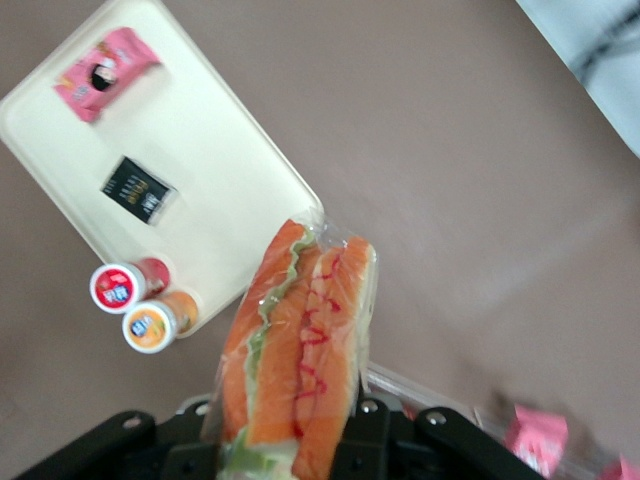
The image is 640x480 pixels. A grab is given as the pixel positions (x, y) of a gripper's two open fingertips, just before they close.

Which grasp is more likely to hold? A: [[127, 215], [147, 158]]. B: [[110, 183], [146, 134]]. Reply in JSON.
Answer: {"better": "A", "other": "finger_hits_object"}

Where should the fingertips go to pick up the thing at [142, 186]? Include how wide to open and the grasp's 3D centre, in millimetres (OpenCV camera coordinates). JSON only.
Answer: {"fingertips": [[128, 215], [159, 167]], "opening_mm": 74, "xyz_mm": [-228, -62, 483]}

